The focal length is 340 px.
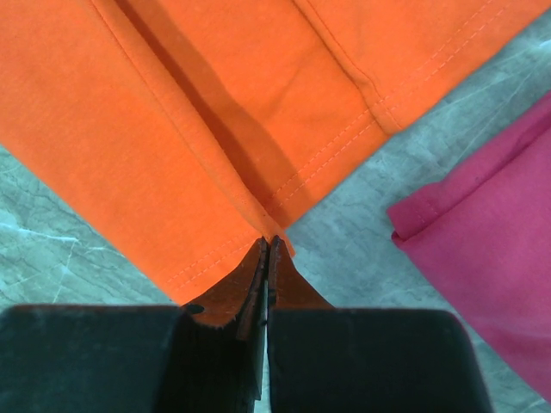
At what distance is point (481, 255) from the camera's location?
157 mm

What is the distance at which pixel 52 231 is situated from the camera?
18.5 cm

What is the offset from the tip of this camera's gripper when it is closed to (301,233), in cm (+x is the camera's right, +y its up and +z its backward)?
(1.6, 0.3, -3.5)

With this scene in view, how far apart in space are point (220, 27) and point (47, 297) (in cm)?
18.2

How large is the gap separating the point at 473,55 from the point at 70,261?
8.95 inches

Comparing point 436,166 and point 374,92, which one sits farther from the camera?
point 436,166

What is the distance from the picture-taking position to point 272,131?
16.0 centimetres

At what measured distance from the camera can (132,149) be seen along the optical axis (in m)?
0.163

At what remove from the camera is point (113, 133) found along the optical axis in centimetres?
16.0

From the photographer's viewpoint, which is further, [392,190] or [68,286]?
[68,286]

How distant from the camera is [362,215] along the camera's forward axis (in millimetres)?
180

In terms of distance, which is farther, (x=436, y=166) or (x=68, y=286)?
(x=68, y=286)

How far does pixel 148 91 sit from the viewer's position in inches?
5.92

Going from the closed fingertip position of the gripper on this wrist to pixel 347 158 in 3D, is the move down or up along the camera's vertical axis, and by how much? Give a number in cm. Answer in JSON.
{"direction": "up", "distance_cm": 4.1}

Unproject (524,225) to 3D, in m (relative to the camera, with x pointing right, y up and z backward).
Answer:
(0.109, -0.009, -0.150)

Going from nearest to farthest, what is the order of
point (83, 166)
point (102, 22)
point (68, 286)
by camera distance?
point (102, 22)
point (83, 166)
point (68, 286)

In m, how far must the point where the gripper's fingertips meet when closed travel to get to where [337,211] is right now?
0.048

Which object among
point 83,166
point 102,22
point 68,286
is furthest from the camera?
point 68,286

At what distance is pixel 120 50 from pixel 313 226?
12.3 cm

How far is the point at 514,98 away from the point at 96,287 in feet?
0.798

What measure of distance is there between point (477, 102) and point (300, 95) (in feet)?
0.277

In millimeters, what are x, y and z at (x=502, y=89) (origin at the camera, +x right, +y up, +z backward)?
(103, 54, -157)

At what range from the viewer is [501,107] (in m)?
0.160

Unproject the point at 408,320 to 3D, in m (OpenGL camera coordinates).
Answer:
(0.012, -0.011, -0.033)

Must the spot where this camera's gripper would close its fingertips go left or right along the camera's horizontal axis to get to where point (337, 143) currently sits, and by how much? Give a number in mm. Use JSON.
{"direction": "right", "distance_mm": 32}

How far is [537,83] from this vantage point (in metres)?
0.156
